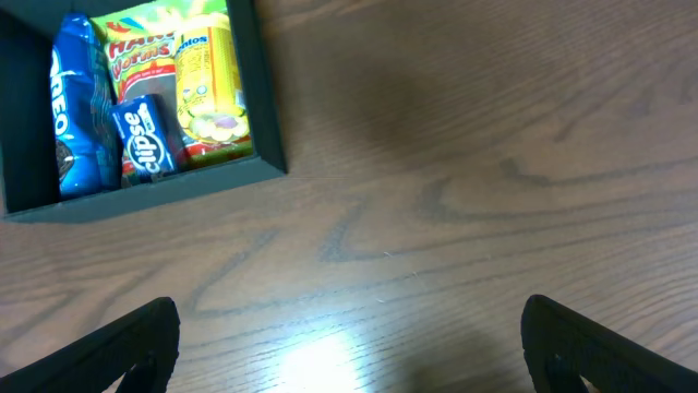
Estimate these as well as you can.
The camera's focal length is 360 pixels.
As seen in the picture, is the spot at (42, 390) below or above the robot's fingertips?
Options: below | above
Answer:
below
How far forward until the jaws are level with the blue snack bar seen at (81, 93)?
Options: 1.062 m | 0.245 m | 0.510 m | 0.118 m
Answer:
0.245 m
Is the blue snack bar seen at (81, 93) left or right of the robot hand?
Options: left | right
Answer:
left
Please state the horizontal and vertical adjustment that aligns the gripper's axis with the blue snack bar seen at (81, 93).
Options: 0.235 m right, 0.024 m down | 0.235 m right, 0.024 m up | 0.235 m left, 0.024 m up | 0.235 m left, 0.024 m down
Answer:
0.235 m left, 0.024 m up
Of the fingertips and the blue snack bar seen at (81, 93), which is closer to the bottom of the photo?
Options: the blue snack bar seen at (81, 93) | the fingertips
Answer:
the fingertips
